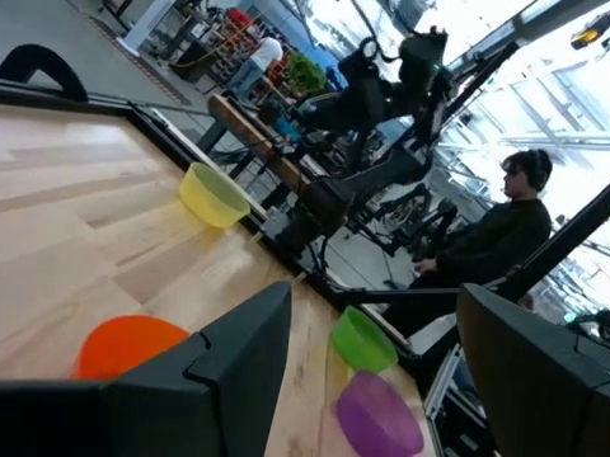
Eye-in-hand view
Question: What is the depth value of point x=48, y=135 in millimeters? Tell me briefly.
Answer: Looks like 509 millimetres.

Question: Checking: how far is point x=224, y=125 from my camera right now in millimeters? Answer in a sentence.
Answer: I'd estimate 1763 millimetres.

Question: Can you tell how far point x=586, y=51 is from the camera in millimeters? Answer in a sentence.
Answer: I'd estimate 3322 millimetres.

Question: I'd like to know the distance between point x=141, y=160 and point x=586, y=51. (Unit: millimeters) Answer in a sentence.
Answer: It comes to 4051 millimetres.

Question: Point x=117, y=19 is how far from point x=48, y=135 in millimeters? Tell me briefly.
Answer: 5345 millimetres or so.

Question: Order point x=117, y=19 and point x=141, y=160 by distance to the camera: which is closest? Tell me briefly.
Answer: Point x=141, y=160, it seems.

